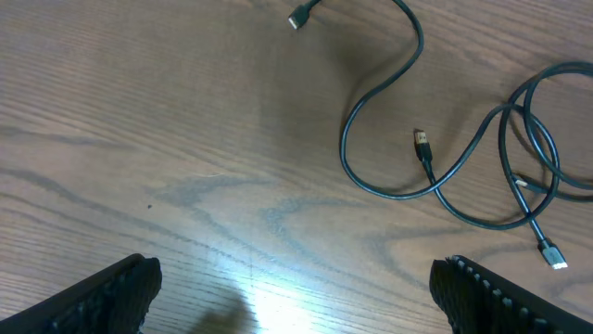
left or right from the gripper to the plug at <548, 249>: Right
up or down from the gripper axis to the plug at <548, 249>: Down
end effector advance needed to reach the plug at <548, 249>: 174 millimetres
